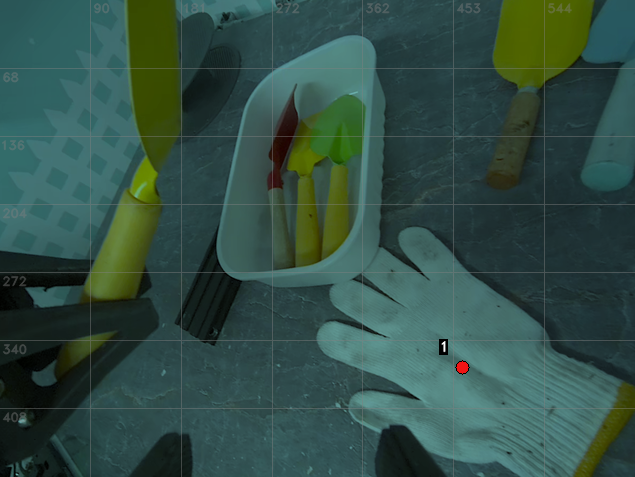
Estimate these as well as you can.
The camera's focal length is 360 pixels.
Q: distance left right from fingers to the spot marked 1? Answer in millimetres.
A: right 128
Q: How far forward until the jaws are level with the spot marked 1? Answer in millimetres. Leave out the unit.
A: 137
